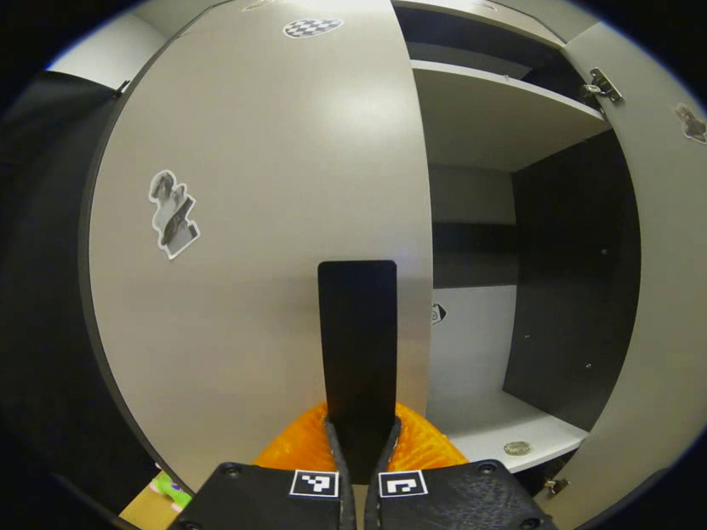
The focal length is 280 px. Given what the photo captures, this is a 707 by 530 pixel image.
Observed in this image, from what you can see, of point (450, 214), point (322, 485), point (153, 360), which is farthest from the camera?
point (450, 214)

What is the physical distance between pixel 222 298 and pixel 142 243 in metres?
0.068

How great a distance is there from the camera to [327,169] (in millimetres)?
131

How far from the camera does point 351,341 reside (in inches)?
3.91

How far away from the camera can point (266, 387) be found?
5.21 inches

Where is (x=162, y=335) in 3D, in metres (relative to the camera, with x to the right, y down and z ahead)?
(-0.116, 0.045, 0.129)

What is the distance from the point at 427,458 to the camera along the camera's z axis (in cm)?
7.2

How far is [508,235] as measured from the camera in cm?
40.2

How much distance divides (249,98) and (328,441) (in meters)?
0.207

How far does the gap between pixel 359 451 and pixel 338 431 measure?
15 mm

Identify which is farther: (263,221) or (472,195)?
(472,195)

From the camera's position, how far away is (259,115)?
12.9 cm

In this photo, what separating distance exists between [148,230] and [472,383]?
1.588ft

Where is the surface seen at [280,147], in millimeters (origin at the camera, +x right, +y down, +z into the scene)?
(-39, -72, 130)

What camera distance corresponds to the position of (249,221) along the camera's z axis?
0.425 ft

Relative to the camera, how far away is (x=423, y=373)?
13.6cm

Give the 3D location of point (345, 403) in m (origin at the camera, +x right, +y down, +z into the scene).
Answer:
(-0.004, 0.065, 0.099)

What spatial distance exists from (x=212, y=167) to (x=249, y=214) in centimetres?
4.2

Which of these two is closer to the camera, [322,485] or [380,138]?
[322,485]

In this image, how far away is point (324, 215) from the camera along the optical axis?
131 mm

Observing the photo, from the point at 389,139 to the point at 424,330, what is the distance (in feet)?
0.391

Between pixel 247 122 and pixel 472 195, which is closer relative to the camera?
pixel 247 122

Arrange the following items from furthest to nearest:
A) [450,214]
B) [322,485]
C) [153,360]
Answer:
[450,214]
[153,360]
[322,485]
